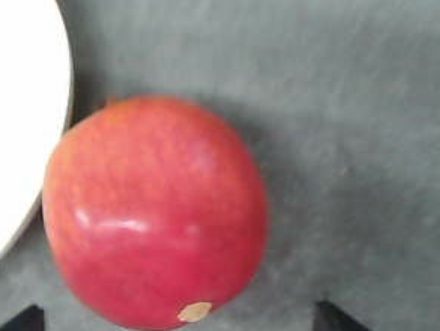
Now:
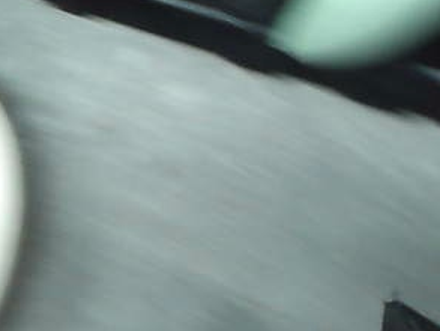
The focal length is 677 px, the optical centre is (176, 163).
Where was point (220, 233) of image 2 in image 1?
[236, 32]
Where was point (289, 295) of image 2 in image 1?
[298, 67]
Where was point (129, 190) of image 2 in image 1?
[158, 14]
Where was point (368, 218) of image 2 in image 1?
out of view
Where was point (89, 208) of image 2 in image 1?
[128, 35]
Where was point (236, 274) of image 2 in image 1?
[254, 61]
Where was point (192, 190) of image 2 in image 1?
[209, 3]
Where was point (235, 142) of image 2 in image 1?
out of view
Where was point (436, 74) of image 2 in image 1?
out of view
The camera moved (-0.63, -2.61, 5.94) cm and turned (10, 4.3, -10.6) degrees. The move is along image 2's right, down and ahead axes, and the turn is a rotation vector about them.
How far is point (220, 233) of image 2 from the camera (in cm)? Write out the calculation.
Same point in image 1: (236, 32)
Lens distortion: small
With the camera's turn undone = (236, 32) rotated by (-10, -4.3, 10.6) degrees = (196, 160)
Parallax in y = 160 − 233 = -73 px
Pixels from centre = 160 − 163 = -3 px
Depth = (focal length × move down − pixels from centre × move ahead) / parallax = (677 × (-2.61) − (-3) × 5.94) / (-73) = (-1766.97 − (-17.82)) / (-73) = -1749.15 / (-73) = 24.0 cm
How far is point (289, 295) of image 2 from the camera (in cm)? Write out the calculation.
Same point in image 1: (298, 67)
Lens distortion: small
With the camera's turn undone = (298, 67) rotated by (-10, -4.3, 10.6) degrees = (250, 205)
Parallax in y = 205 − 295 = -90 px
Pixels from centre = 205 − 163 = 42 px
Depth = (focal length × move down − pixels from centre × move ahead) / parallax = (677 × (-2.61) − 42 × 5.94) / (-90) = (-1766.97 − 249.48) / (-90) = -2016.45 / (-90) = 22.4 cm
